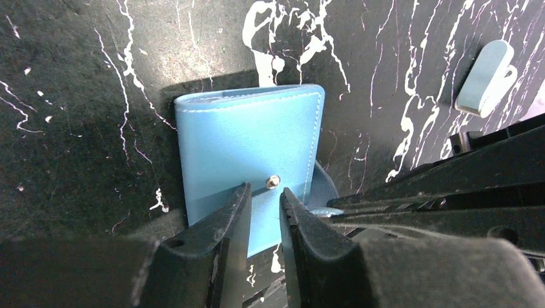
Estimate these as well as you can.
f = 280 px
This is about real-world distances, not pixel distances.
Operator: What distance separates point [136, 190] from point [274, 241]?
Robot: About 9 centimetres
Operator: Compute the norm of the vector from point [449, 216] to point [217, 248].
Robot: About 11 centimetres
Operator: Which of point [217, 248] or point [136, 190] is the shorter distance from the camera?
Robot: Point [217, 248]
Operator: Now determine: point [274, 241] or point [524, 139], which is farther from the camera?
Robot: Point [274, 241]
